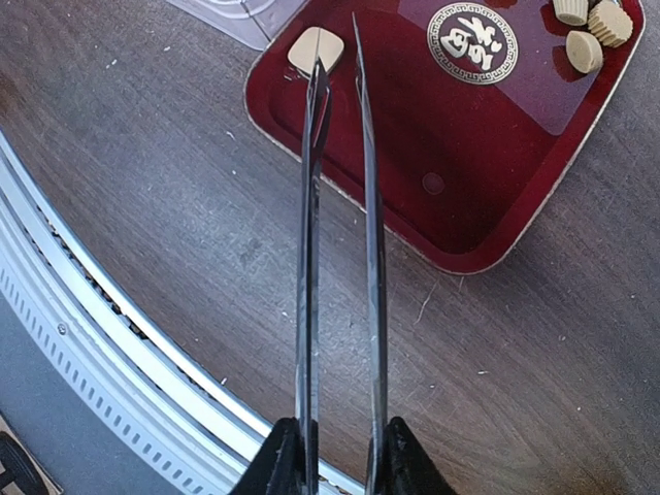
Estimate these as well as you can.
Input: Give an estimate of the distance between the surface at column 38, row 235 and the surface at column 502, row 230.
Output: 13.8 inches
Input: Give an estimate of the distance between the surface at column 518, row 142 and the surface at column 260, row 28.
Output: 6.0 inches
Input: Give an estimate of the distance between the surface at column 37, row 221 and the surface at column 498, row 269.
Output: 14.0 inches
